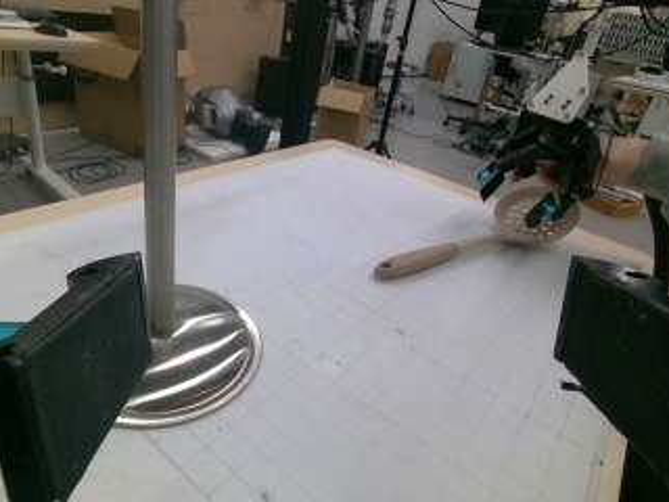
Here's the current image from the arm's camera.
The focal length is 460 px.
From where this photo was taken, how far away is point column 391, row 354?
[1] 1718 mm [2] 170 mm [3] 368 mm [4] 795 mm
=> [3] 368 mm
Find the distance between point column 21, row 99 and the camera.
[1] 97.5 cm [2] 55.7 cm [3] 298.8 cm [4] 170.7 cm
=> [4] 170.7 cm
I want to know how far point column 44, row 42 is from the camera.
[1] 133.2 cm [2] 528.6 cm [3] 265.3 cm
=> [1] 133.2 cm
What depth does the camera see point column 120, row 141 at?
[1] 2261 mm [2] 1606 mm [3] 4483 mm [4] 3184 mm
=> [1] 2261 mm
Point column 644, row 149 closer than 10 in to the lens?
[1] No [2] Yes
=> [1] No
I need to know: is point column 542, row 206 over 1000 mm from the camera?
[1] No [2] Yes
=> [1] No
